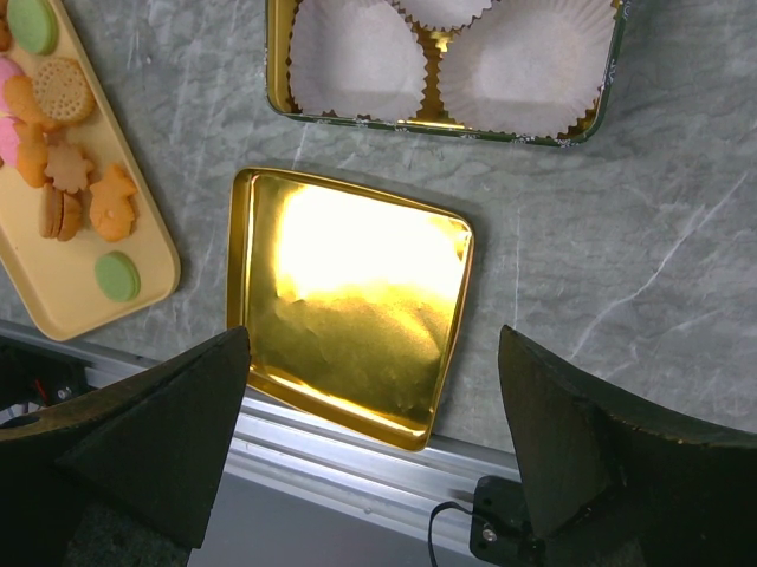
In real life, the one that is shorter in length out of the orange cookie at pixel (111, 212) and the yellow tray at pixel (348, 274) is the orange cookie.
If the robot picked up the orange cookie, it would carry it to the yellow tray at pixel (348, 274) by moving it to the right in the frame.
